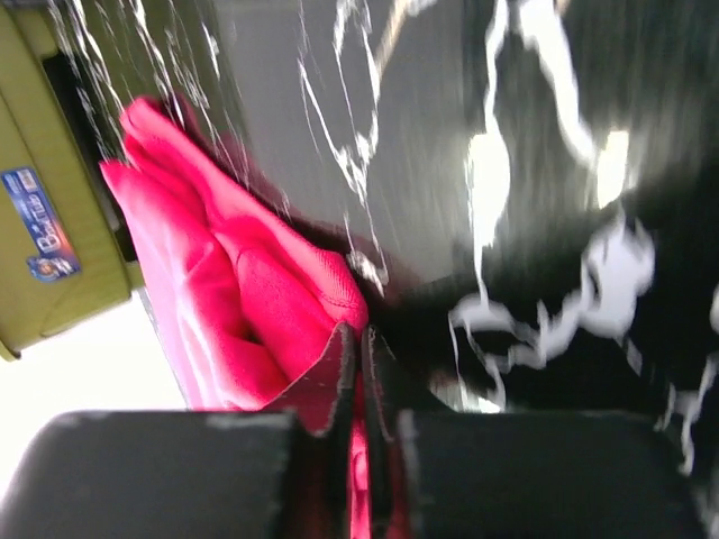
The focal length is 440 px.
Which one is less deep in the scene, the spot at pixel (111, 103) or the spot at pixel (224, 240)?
The spot at pixel (224, 240)
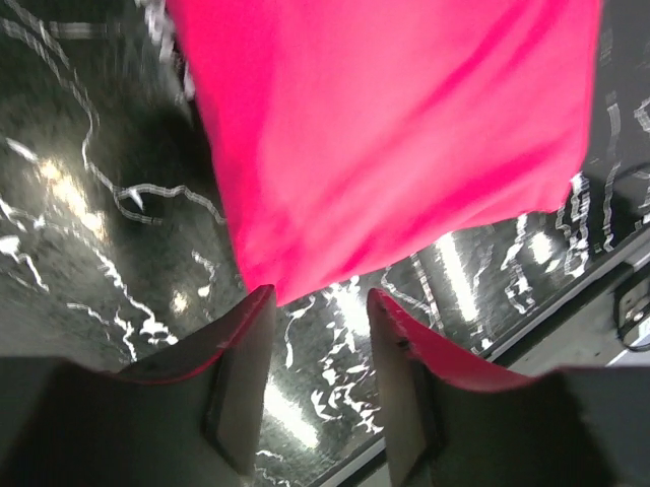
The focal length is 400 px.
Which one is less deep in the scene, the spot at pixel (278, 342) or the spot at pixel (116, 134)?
The spot at pixel (116, 134)
